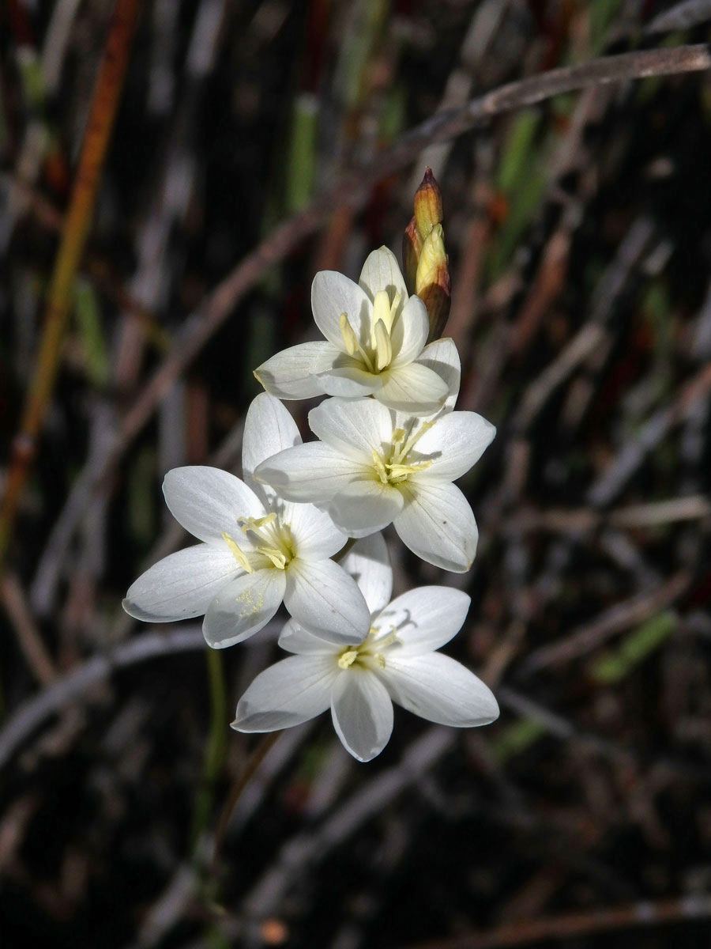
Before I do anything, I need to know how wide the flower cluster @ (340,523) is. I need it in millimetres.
About 35 millimetres, judging by the image.

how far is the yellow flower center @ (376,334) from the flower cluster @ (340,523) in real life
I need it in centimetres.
Approximately 2.2 centimetres.

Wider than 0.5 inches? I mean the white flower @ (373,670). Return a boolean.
true

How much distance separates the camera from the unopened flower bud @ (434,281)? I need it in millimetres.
About 126 millimetres.

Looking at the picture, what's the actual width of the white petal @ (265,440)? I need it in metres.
Somewhere near 0.007 metres.

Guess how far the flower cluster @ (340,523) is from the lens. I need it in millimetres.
Roughly 123 millimetres from the viewpoint.

